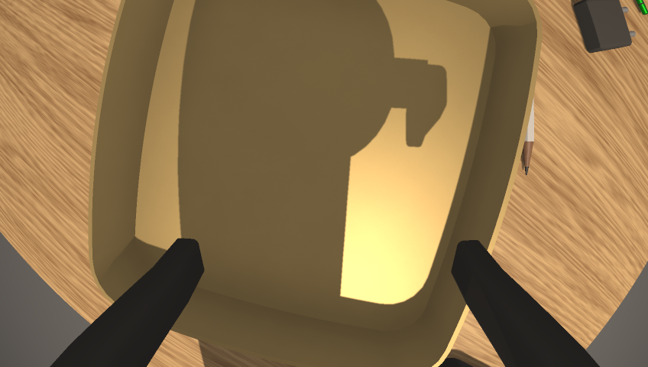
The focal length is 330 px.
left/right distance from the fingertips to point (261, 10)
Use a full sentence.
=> The left-right offset of point (261, 10) with respect to the end effector is 1.5 inches left.
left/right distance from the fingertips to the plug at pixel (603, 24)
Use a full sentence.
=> The left-right offset of the plug at pixel (603, 24) with respect to the end effector is 7.2 inches right.
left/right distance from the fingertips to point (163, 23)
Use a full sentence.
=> The left-right offset of point (163, 23) with respect to the end effector is 4.0 inches left.
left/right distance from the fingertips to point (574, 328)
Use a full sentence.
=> The left-right offset of point (574, 328) with respect to the end effector is 8.2 inches right.
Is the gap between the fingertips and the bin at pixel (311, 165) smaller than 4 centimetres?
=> No.
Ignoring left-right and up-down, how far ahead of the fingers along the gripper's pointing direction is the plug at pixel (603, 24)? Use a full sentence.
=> The forward distance from the fingertips along the gripper's pointing direction to the plug at pixel (603, 24) is 3.4 inches.
